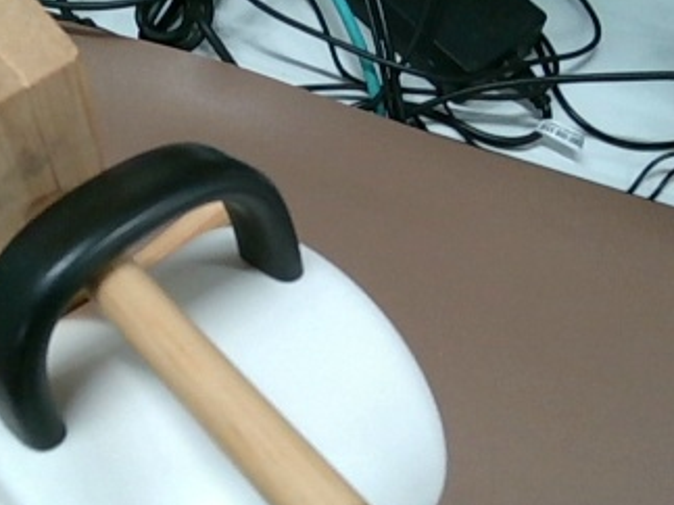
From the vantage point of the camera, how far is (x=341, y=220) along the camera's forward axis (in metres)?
0.502

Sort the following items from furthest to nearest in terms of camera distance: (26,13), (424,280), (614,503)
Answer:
(424,280), (614,503), (26,13)

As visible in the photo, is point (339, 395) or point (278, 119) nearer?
point (339, 395)

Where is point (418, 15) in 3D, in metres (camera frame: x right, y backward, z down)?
(0.054, -0.546, -0.158)

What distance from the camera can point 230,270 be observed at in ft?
0.532

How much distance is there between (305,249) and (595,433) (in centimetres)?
35.0

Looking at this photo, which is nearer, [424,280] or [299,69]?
[424,280]

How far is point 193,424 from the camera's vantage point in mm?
134

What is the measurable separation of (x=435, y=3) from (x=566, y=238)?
0.596ft

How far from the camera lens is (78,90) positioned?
0.122 meters

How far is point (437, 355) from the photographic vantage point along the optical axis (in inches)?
18.63

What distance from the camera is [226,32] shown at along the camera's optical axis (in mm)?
559

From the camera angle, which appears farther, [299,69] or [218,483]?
[299,69]

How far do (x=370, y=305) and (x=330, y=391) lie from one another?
0.022m

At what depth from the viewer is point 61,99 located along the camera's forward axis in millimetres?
121

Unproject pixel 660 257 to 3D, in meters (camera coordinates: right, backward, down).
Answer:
(0.203, -0.524, 0.003)

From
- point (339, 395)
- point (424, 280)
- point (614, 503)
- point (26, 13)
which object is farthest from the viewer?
point (424, 280)

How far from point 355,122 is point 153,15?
0.153 meters

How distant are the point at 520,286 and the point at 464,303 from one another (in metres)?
0.038

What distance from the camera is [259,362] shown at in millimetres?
150

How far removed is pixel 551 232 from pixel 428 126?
0.109m

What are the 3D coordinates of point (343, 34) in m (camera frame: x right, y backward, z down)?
(0.004, -0.574, -0.154)

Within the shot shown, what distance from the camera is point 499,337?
0.484m
